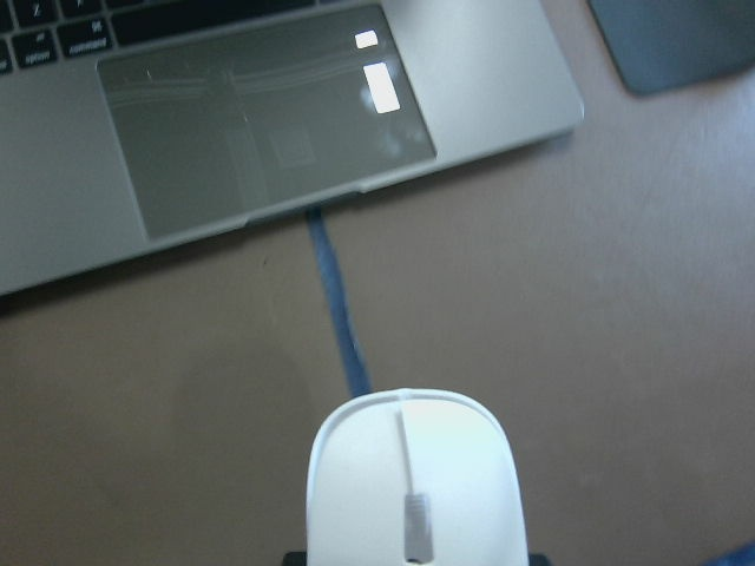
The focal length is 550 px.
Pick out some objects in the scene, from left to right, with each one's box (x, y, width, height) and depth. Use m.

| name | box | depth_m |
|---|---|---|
| silver laptop | [0, 0, 583, 295] | 0.240 |
| dark gray mouse pad | [98, 5, 337, 233] | 0.252 |
| dark gray mouse pad | [589, 0, 166, 94] | 0.296 |

